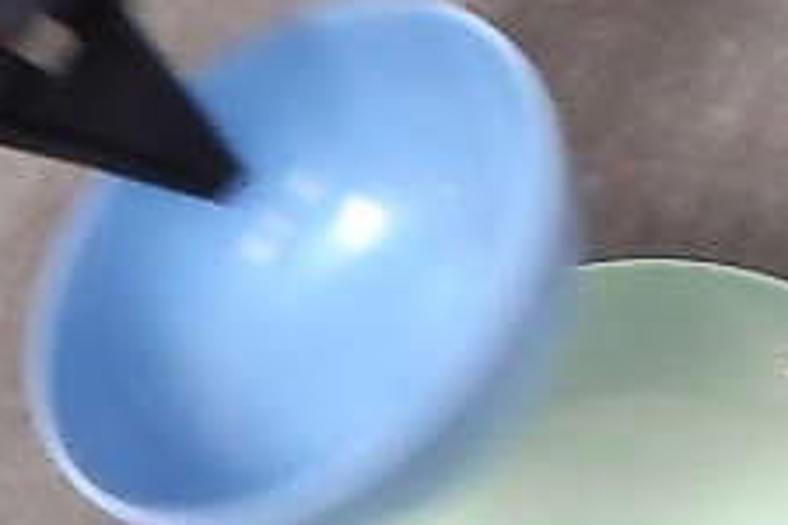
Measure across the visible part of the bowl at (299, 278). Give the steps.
Physical size ≈ 14.0 cm
Opposite edges: (94, 503), (530, 68)
Size in the image = sqrt((530 - 94)^2 + (503 - 68)^2) = 616 px
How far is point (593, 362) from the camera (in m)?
0.46
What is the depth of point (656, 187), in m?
0.49
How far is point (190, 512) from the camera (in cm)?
36.6
